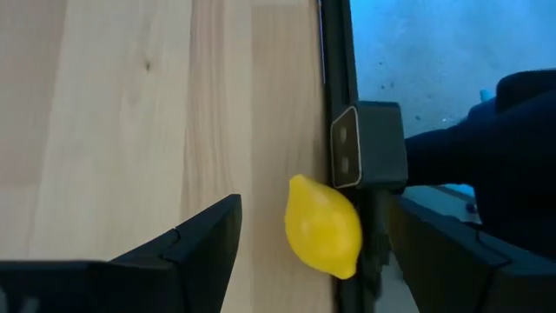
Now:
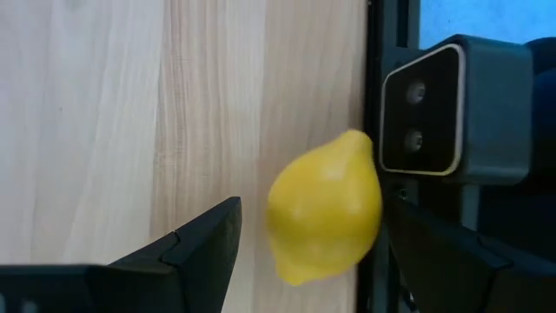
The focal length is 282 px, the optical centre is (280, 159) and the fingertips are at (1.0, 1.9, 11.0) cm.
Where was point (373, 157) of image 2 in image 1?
[327, 182]
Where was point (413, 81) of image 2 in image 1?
[342, 128]
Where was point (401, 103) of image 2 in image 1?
[339, 143]
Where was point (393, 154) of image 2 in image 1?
[338, 176]
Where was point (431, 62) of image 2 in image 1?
[347, 116]
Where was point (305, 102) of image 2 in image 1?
[280, 151]
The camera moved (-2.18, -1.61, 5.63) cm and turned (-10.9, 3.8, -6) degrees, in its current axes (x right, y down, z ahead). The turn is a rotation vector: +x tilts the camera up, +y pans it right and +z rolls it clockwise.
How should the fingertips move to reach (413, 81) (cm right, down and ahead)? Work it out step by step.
In image 1: (342, 128)
Lens distortion: small
Corrected for the turn = (342, 128) rotated by (10.9, -3.8, 6) degrees = (330, 79)
Parallax in x = 330 - 413 = -83 px
Pixels from centre = 330 - 280 = 50 px
Depth = (focal length × move right - pixels from centre × move ahead) / parallax = (282 × (-2.18) - 50 × 5.63) / (-83) = (-614.76 - 281.5) / (-83) = -896.26 / (-83) = 10.8 cm
Right of the camera = (x - centre x) × depth / focal length = (413 - 280) × 10.8 / 282 = 5.1 cm
Down from the camera = (y - centre y) × depth / focal length = (81 - 159) × 10.8 / 282 = -3.0 cm
From the fingertips = (right, down, depth) - fingertips = (5.1, -3.0, 10.8) - (1.0, 1.9, 11.0) = (4.1, -4.9, -0.2) cm
Between the fingers? no
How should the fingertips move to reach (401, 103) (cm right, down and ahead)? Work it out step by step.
In image 1: (339, 143)
Lens distortion: small
Corrected for the turn = (339, 143) rotated by (10.9, -3.8, 6) degrees = (325, 94)
Parallax in x = 325 - 401 = -76 px
Pixels from centre = 325 - 280 = 45 px
Depth = (focal length × move right - pixels from centre × move ahead) / parallax = (282 × (-2.18) - 45 × 5.63) / (-76) = (-614.76 - 253.35) / (-76) = -868.11 / (-76) = 11.4 cm
Right of the camera = (x - centre x) × depth / focal length = (401 - 280) × 11.4 / 282 = 4.9 cm
Down from the camera = (y - centre y) × depth / focal length = (103 - 159) × 11.4 / 282 = -2.3 cm
From the fingertips = (right, down, depth) - fingertips = (4.9, -2.3, 11.4) - (1.0, 1.9, 11.0) = (3.9, -4.2, 0.4) cm
Between the fingers? no
